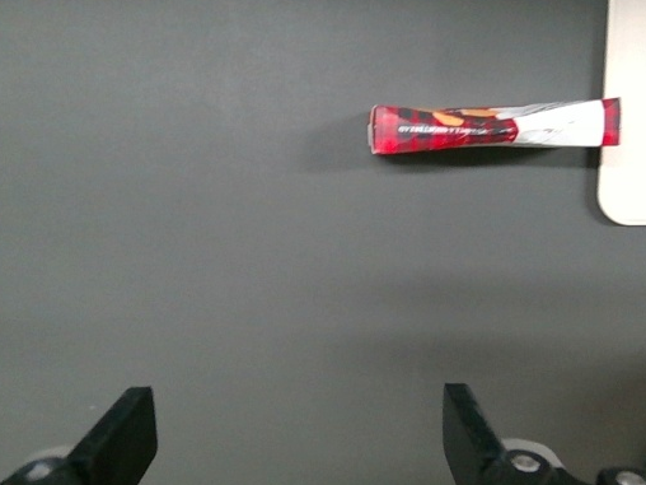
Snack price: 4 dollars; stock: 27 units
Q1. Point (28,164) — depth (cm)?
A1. 53.8 cm

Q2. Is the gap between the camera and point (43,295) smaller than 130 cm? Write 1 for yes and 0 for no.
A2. 1

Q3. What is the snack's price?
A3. 4 dollars

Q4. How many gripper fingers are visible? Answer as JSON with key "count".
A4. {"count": 2}

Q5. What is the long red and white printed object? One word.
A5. Package

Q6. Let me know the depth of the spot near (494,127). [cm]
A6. 39.8 cm

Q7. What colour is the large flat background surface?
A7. The surface is grey.

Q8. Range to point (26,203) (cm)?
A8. 54.5 cm

